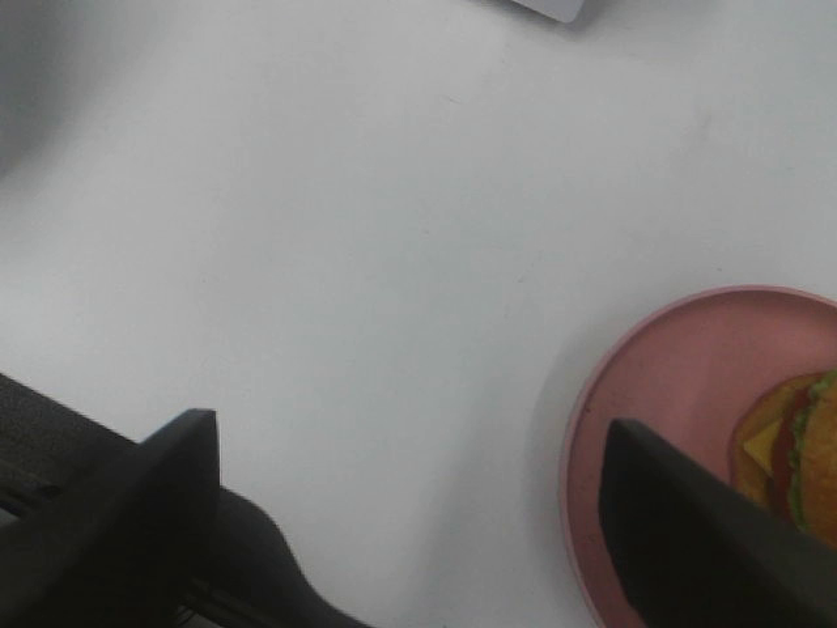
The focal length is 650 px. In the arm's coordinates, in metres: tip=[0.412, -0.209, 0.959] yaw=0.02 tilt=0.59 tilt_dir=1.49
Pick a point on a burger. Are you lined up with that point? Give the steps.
Burger: pixel (804, 452)
Going straight down, the gripper lands at: (380, 445)
Offset right in the image ≈ 0.172 m
Offset up in the image ≈ -0.001 m
Image right, in the arm's axes = (cos(yaw), sin(yaw)) = (cos(0.02), sin(0.02)) = (1.000, 0.020)
Image up, in the arm's axes = (-sin(yaw), cos(yaw)) = (-0.020, 1.000)
Move = offset right × image right + offset up × image up = 0.172 × (1.000, 0.020) + (-0.001) × (-0.020, 1.000) = (0.172, 0.002) m
Goal = tip + move = (0.412, -0.209) + (0.172, 0.002) = (0.584, -0.207) m
Length of the move = √(0.172² + 0.002²) = 0.172 m
Lined up (within 0.02 m)? 0.172 ≥ 0.02, so no
